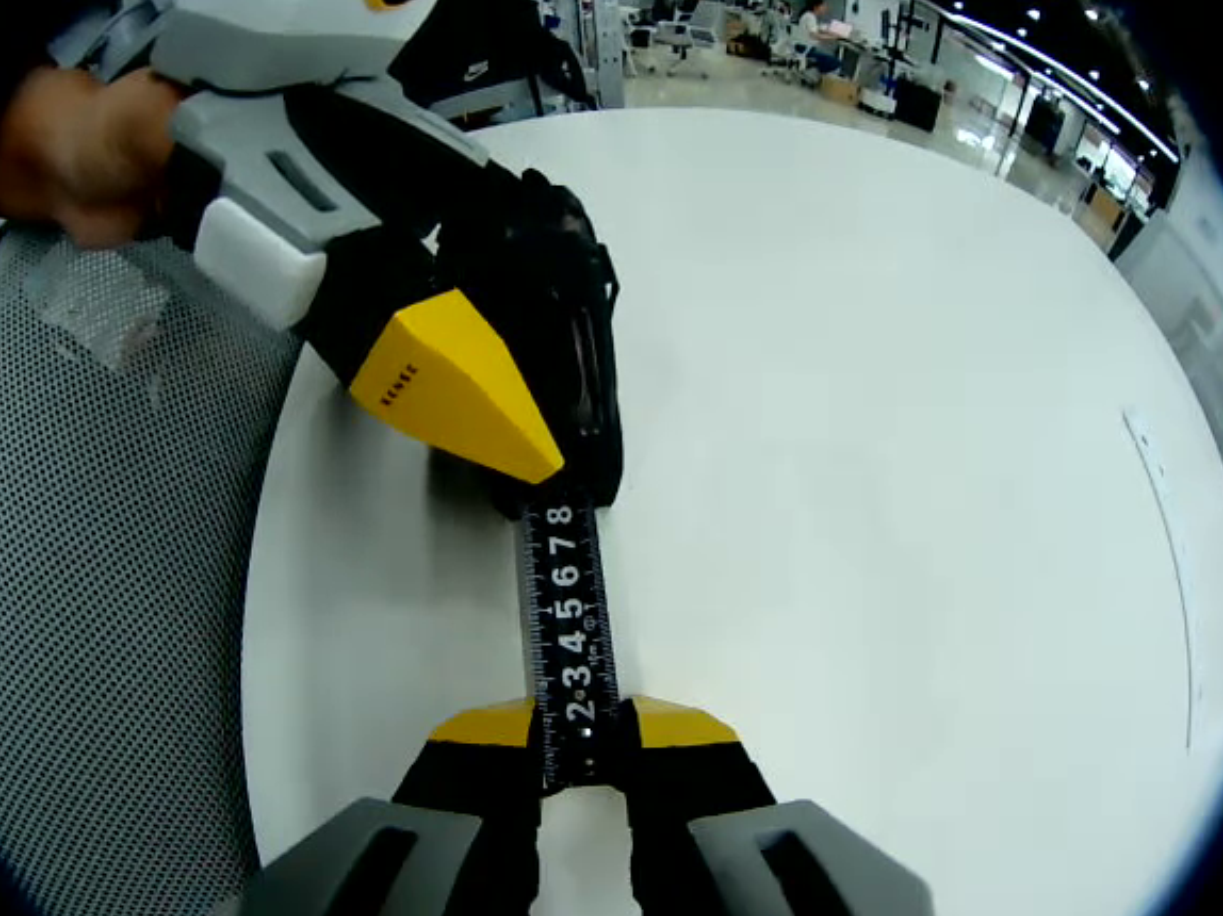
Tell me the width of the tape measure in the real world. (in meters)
0.023 m

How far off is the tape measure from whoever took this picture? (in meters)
0.121 m

